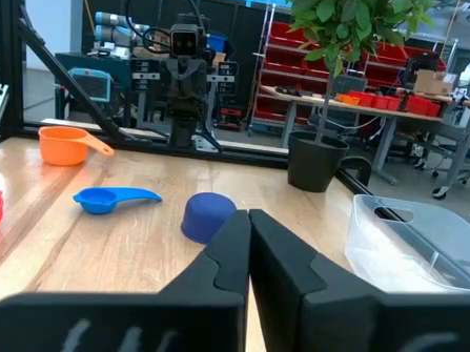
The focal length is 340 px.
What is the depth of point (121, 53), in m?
2.511
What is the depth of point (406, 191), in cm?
321.6
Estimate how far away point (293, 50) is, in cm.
389.2
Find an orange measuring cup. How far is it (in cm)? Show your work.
Position in the image: (65, 141)
Edges: (40, 146), (108, 146)
Span in pixels = 108 - 40 = 68 px
Actual span ≈ 11.3 cm
Distance = focal length × actual span / span in pixels = 340 × 11.3 / 68 = 56.5 cm
